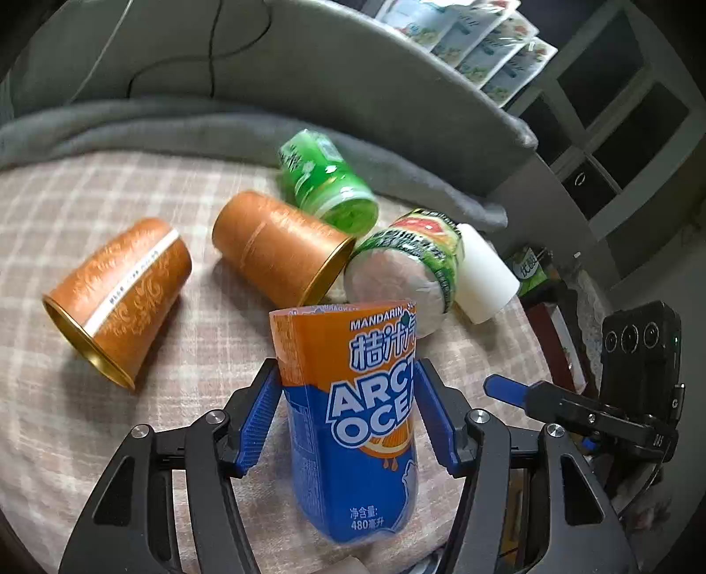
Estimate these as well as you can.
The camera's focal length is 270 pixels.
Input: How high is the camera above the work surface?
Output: approximately 17.6 cm
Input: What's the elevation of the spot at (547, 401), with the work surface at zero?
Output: approximately 12.0 cm
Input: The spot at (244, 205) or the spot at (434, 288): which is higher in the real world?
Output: the spot at (434, 288)
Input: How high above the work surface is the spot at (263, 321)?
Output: approximately 0.0 cm
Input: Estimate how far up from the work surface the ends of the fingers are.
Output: approximately 6.0 cm
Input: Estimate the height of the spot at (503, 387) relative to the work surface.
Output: approximately 5.7 cm
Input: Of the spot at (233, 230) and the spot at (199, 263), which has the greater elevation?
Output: the spot at (233, 230)
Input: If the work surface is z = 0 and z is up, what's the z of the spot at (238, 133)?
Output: approximately 3.5 cm
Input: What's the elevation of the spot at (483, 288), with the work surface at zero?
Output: approximately 4.7 cm
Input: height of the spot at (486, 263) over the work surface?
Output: approximately 6.2 cm
